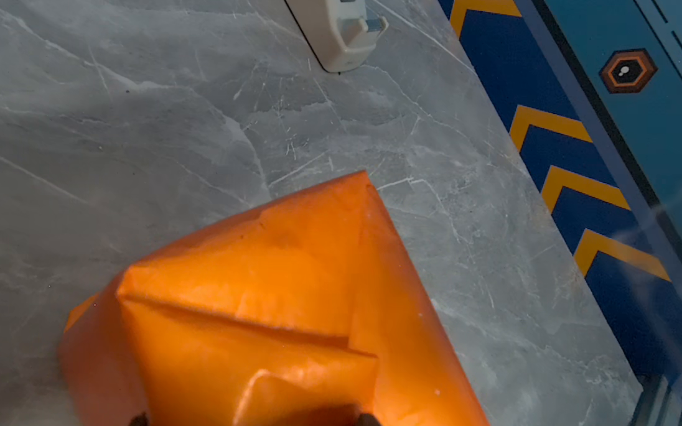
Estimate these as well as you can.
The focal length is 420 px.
is pixel (491,277) behind pixel (303,102) depth-wise
A. No B. Yes
=> B
Tell me the distance from the viewpoint to pixel (383,226).
A. 1.0 inches B. 2.3 inches C. 4.9 inches
=> C
Could you estimate how far pixel (463,116) is from the camera?
A. 19.1 inches B. 36.6 inches
=> A
How far away does pixel (106,153) sit from the point where this was shot?
A. 5.1 inches B. 3.2 inches C. 2.0 inches D. 8.0 inches
=> D
Taking 4.3 inches as the threshold, is pixel (142,60) beyond it from the camera?
A. No B. Yes
=> B
